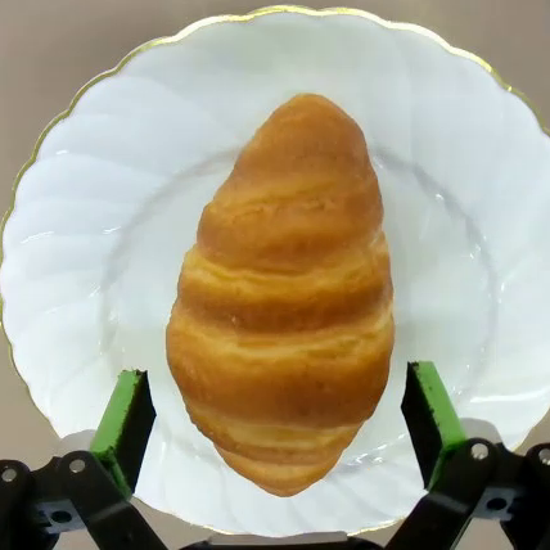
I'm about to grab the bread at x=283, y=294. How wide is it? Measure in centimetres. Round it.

about 6 centimetres

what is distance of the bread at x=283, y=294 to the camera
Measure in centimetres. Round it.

about 11 centimetres

